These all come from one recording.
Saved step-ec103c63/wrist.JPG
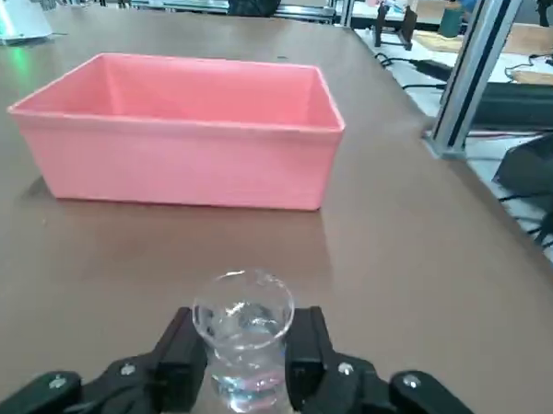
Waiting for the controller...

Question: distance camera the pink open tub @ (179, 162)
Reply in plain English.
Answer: The pink open tub @ (179, 162) has a depth from the camera of 0.359 metres.

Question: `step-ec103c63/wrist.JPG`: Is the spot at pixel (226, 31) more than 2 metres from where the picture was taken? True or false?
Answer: false

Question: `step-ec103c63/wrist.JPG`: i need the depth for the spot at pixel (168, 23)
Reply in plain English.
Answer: The z-distance from the camera to the spot at pixel (168, 23) is 1.317 metres.

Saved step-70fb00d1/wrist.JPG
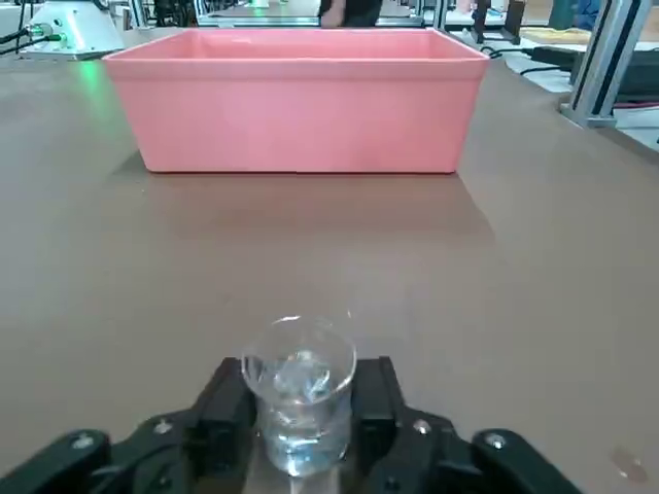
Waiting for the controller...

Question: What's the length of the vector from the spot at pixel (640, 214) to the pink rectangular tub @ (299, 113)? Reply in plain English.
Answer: The vector from the spot at pixel (640, 214) to the pink rectangular tub @ (299, 113) has a length of 0.294 metres.

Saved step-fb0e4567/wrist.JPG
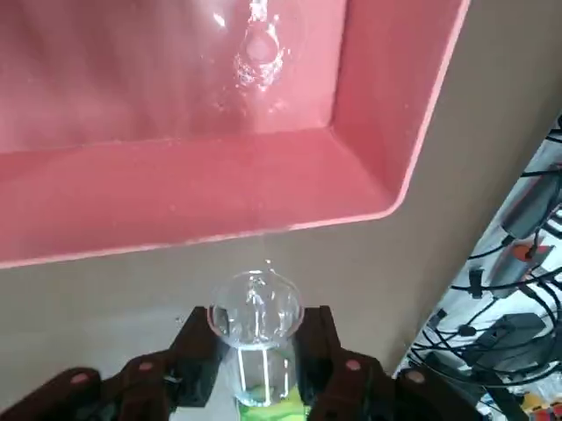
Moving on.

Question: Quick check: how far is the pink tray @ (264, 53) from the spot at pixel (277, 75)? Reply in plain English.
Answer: The real-world distance between the pink tray @ (264, 53) and the spot at pixel (277, 75) is approximately 0.018 metres.

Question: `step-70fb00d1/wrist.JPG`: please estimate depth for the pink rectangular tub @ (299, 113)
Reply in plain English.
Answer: The image puts the pink rectangular tub @ (299, 113) at a depth of 0.342 metres.

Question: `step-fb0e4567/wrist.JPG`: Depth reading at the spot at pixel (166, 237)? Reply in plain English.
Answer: By my estimate, the spot at pixel (166, 237) is 0.187 metres from the camera.

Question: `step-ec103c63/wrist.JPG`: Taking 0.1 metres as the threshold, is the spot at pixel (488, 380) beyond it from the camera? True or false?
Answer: true

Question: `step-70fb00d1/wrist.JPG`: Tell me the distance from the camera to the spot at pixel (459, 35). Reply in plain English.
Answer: By my estimate, the spot at pixel (459, 35) is 1.394 metres from the camera.

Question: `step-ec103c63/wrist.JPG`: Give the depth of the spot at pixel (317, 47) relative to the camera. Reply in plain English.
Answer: The distance between the lens and the spot at pixel (317, 47) is 1.162 metres.

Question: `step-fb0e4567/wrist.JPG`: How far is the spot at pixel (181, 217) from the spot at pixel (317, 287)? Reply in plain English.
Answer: The distance of the spot at pixel (181, 217) from the spot at pixel (317, 287) is about 0.270 metres.

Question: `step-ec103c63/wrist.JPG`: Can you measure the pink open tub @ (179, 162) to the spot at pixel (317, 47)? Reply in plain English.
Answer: The straight-line distance between the pink open tub @ (179, 162) and the spot at pixel (317, 47) is 0.961 metres.

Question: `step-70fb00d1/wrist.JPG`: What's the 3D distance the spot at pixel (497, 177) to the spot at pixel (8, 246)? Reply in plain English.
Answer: The direct distance between the spot at pixel (497, 177) and the spot at pixel (8, 246) works out to 0.405 metres.

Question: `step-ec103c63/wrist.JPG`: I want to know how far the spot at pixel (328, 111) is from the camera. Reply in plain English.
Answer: The camera is separated from the spot at pixel (328, 111) by 0.414 metres.

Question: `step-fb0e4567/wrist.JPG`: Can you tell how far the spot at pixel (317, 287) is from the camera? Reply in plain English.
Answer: Along the camera's viewing axis, the spot at pixel (317, 287) is 0.431 metres out.

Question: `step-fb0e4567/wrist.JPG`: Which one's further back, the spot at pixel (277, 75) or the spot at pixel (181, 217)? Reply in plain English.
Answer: Of the spot at pixel (277, 75) and the spot at pixel (181, 217), the one with the larger depth is the spot at pixel (277, 75).

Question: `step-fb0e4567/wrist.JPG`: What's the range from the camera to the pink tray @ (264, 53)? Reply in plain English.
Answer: From the lens, the pink tray @ (264, 53) is about 0.228 metres away.

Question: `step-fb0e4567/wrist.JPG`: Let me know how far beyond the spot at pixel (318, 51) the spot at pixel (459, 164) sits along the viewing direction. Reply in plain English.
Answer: From the camera, the spot at pixel (459, 164) is more distant than the spot at pixel (318, 51) by 0.111 metres.

